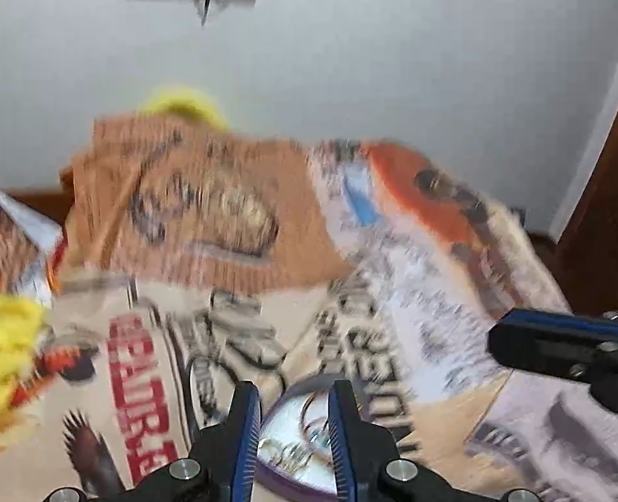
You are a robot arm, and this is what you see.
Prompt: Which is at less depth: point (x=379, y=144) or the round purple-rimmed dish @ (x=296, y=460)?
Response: round purple-rimmed dish @ (x=296, y=460)

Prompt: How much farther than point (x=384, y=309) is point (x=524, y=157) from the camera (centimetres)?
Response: 134.4

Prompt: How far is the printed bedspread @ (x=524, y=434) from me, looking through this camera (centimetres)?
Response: 26.2

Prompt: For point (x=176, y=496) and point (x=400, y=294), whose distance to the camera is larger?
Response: point (x=400, y=294)

